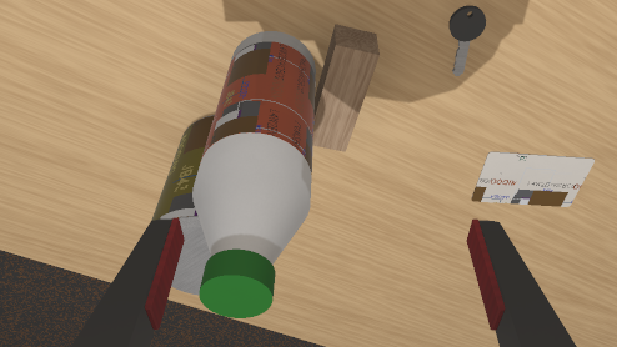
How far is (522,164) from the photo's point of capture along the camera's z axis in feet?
1.295

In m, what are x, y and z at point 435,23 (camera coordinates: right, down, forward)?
(0.081, -0.097, 0.321)

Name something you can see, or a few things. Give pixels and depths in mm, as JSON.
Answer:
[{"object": "card", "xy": [531, 179], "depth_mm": 405}, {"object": "bottle", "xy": [255, 171], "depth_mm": 230}, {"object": "block", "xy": [344, 85], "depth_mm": 320}, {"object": "key", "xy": [465, 33], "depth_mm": 320}]

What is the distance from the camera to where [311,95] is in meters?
0.306

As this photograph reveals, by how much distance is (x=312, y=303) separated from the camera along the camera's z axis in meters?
0.529

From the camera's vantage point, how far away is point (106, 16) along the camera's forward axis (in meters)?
0.327

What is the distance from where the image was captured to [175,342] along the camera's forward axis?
1984 millimetres

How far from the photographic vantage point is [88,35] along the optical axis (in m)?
0.336

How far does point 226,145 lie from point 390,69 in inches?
5.91

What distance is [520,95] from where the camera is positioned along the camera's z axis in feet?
1.162

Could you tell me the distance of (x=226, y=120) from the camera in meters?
0.261

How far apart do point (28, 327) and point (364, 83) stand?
203.8 centimetres

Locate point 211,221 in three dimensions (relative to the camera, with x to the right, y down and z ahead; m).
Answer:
(-0.043, 0.021, 0.227)

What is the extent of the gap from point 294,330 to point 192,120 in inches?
11.36
